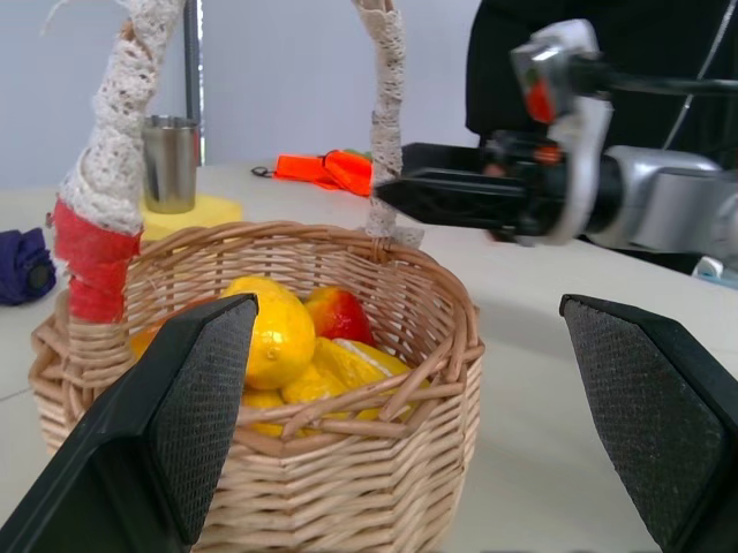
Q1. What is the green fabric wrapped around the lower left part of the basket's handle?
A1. The fabric wrapped around the lower left part of the handle is red, not green.

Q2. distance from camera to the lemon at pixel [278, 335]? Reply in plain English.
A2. Judging by eye, the lemon at pixel [278, 335] is 0.230 m from the camera.

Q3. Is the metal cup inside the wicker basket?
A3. No, it's behind the basket.

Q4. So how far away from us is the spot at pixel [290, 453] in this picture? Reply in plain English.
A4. In this image, the depth of the spot at pixel [290, 453] is roughly 0.142 m.

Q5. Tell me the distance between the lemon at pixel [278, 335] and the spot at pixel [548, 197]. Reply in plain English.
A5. Measured point to point, the lemon at pixel [278, 335] and the spot at pixel [548, 197] are 0.153 m apart.

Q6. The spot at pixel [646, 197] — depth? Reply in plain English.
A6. The picture puts the spot at pixel [646, 197] at a depth of 0.237 m.

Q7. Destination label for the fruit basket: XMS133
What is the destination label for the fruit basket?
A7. The destination label for the fruit basket is XMS133.

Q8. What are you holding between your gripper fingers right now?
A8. Your question assumes I'm holding something, but my gripper is open with nothing gripped between its fingers.

